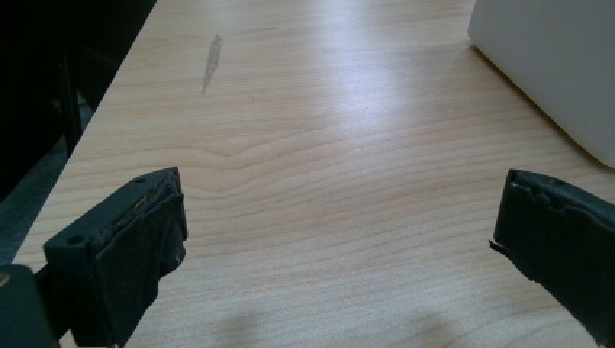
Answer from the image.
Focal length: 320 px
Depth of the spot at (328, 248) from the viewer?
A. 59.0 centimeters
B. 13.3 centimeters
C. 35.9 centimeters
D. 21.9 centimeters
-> B. 13.3 centimeters
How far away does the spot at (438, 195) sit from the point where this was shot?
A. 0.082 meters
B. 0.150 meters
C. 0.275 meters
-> B. 0.150 meters
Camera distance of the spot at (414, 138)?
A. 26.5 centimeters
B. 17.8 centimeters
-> B. 17.8 centimeters
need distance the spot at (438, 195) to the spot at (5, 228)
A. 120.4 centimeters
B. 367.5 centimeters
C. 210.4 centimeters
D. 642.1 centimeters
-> A. 120.4 centimeters
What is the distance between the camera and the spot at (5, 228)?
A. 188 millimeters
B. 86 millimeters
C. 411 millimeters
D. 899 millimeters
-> D. 899 millimeters
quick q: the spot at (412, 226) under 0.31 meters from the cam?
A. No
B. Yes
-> B. Yes
